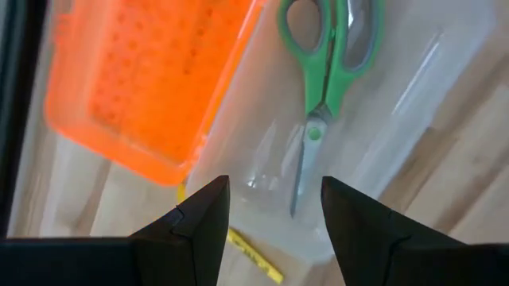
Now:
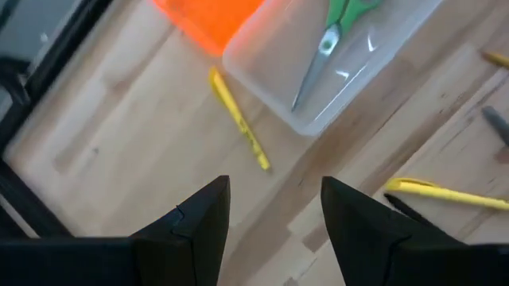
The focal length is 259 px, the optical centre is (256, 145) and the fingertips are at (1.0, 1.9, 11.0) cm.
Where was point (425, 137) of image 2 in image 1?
[463, 210]
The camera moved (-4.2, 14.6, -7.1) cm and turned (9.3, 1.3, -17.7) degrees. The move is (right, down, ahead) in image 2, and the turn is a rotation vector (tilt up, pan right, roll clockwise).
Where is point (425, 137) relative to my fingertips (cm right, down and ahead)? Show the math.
Same point in image 1: (463, 210)
Lens distortion: small
With the camera's turn undone = (463, 210) rotated by (-9.3, -1.3, 17.7) degrees = (431, 319)
Shift in y = 319 - 137 = 182 px
Pixels from centre = 319 - 145 = 174 px
Depth = (focal length · move down - pixels from centre · move ahead) / shift = (259 · 14.6 - 174 · (-7.1)) / 182 = (3781.4 - (-1235.4)) / 182 = 5016.8 / 182 = 27.6 cm
Right of the camera ≈ 18.4 cm
Down from the camera ≈ -0.8 cm
From the fingertips = (right, down, depth) - fingertips = (18.4, -0.8, 27.6) - (1.0, 1.9, 11.0) = (17.4, -2.7, 16.6) cm
Is that point where the fingertips would close? no
